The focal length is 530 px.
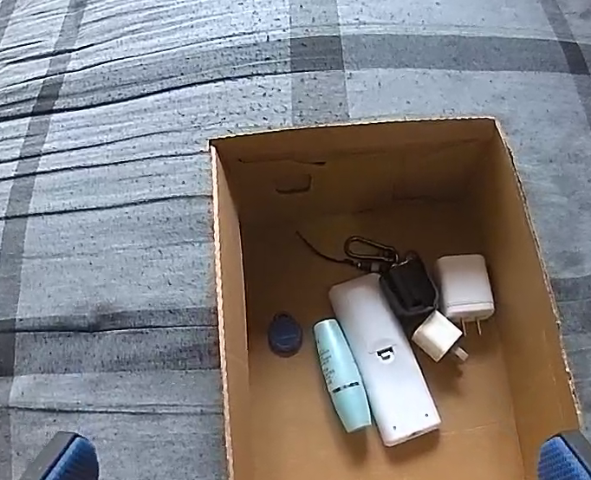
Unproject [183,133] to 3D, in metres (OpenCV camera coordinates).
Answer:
(-0.113, -0.107, 0.521)

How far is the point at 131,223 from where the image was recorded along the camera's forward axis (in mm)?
482

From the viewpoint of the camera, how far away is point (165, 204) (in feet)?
1.600

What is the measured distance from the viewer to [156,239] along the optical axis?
47.3 cm

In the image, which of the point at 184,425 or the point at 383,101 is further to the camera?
the point at 383,101

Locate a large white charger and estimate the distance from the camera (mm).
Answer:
(465, 286), 413 mm

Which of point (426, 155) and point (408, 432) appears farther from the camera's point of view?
point (426, 155)

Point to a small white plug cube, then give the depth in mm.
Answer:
(436, 336), 394 mm

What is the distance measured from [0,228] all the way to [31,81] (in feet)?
0.662

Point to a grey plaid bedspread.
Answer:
(113, 100)

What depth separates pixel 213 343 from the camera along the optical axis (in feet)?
1.402

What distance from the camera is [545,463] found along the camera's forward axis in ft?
0.350

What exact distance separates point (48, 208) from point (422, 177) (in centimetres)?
35.7

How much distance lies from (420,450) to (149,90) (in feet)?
1.468

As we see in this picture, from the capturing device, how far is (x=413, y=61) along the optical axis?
55.0 centimetres

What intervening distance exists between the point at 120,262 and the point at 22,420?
0.168 meters

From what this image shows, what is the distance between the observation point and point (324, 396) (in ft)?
1.322

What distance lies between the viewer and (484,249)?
1.435 ft

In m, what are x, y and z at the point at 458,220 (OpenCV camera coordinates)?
(0.147, -0.019, 0.467)
